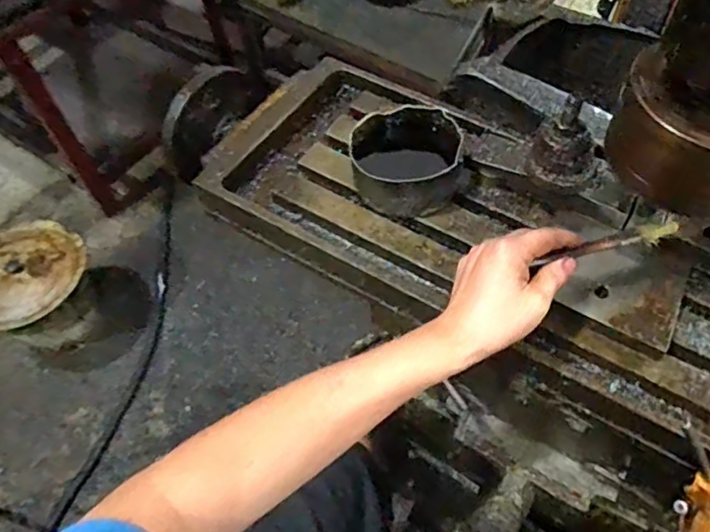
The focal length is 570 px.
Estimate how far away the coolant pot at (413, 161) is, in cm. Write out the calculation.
Endpoints: (348, 153), (464, 153)
True span ≈ 11.7 cm
Span in pixels = 464 − 348 = 116 px
Distance from the camera = focal length × true span / span in pixels = 570 × 11.7 / 116 = 57.5 cm
